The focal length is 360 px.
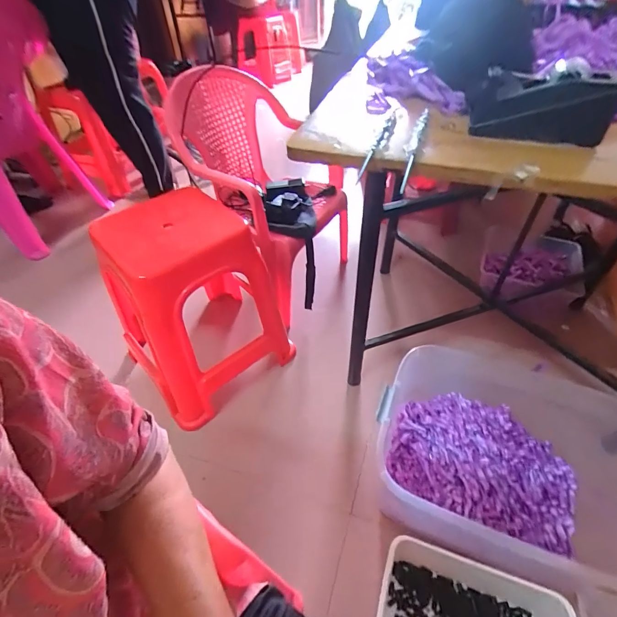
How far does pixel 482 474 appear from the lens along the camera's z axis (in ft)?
2.506

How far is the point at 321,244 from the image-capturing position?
1.262m

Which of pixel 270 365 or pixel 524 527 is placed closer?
pixel 524 527

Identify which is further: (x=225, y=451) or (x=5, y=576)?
(x=225, y=451)

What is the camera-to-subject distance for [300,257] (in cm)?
105.2

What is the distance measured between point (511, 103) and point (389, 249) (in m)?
0.890

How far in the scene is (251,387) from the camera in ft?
3.494

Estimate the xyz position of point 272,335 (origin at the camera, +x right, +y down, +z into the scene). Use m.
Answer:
(-0.099, 0.074, 0.974)

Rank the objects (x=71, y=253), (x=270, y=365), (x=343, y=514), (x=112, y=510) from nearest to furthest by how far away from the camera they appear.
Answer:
(x=112, y=510), (x=343, y=514), (x=270, y=365), (x=71, y=253)

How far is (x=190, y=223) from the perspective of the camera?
0.812 metres

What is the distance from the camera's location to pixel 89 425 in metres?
0.255

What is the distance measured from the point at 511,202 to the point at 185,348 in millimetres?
1207

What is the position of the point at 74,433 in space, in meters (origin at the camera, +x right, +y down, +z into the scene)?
(-0.158, 0.084, 0.243)

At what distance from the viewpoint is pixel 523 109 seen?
42.9cm

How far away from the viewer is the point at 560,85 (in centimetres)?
41.3

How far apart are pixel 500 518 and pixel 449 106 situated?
0.776 meters

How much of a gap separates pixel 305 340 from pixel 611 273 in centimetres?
95.4

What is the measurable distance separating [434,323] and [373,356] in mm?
239

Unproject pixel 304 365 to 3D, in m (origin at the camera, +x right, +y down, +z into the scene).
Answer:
(-0.014, 0.177, 1.114)

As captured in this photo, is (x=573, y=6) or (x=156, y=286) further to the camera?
(x=573, y=6)

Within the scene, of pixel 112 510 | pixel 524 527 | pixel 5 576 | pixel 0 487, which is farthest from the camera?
pixel 524 527

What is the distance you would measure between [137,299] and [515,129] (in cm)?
73.4

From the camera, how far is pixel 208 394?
92.7 centimetres
